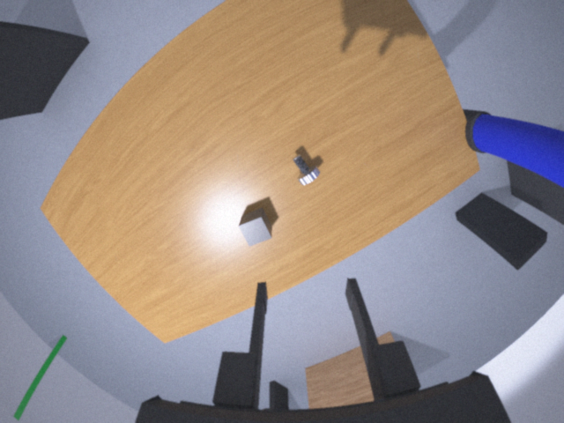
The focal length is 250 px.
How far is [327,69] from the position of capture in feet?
1.149

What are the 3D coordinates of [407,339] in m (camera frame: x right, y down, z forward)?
(1.192, 1.217, 1.904)

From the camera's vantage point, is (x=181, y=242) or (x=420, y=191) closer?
(x=420, y=191)

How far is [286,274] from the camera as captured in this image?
0.504m

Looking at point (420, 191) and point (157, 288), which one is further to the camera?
point (157, 288)

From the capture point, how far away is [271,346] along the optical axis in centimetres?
184.4

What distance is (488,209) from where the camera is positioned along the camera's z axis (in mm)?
1185

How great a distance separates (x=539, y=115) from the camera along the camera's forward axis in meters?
1.074

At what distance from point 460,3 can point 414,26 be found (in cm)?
139.6

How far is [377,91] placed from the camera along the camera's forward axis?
1.192 feet

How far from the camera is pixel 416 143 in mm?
398

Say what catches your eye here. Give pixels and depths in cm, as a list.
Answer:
- bolt [306,171]: 39.3 cm
- cube [256,226]: 41.1 cm

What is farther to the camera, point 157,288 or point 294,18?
point 157,288

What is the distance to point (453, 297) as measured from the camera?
1.715 metres

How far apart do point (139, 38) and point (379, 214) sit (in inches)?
56.75

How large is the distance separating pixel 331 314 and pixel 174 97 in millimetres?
1733

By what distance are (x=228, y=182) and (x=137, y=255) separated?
283 mm

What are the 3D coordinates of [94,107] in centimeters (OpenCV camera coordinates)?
(-112.0, -61.9, 107.9)
